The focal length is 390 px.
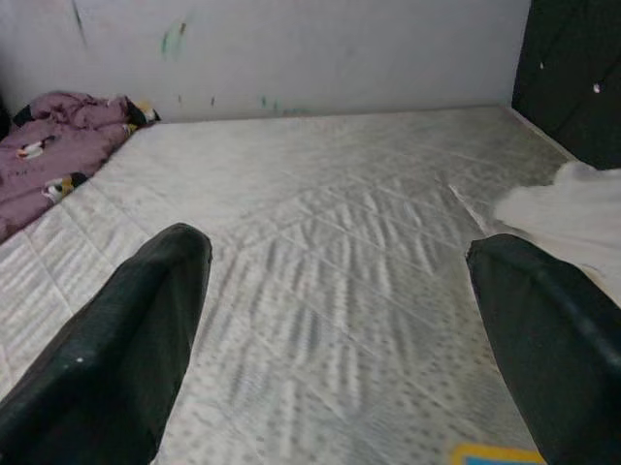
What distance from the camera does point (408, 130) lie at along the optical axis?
3.946 feet

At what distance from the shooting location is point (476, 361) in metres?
0.514

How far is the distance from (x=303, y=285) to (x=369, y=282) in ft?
0.358

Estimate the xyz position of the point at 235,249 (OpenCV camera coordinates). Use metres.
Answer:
(-0.141, 0.038, 0.755)

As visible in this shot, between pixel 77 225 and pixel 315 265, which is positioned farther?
pixel 77 225

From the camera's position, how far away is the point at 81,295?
26.72 inches

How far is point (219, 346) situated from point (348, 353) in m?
0.183

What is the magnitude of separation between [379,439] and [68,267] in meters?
0.643

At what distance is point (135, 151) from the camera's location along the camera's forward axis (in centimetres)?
123.3

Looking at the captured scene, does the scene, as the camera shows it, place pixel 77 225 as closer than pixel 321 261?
No

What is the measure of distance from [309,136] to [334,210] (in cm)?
45.6

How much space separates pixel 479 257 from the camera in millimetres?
98

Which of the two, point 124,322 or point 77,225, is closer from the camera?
point 124,322

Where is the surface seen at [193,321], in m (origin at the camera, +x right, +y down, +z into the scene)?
(-0.027, 0.021, 0.091)

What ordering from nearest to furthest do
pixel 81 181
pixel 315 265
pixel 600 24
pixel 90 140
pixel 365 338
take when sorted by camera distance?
pixel 365 338
pixel 315 265
pixel 600 24
pixel 81 181
pixel 90 140

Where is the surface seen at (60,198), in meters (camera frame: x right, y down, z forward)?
(-0.628, -0.080, 0.996)

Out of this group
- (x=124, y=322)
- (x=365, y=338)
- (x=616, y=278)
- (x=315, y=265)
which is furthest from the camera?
(x=315, y=265)

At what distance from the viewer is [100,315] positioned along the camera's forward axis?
0.202 feet

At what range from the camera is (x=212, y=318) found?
0.607 metres

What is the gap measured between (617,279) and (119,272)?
20.95 inches

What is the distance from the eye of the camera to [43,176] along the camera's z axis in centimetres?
104.6

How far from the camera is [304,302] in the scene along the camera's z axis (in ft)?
2.039

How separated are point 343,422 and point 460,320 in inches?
9.19
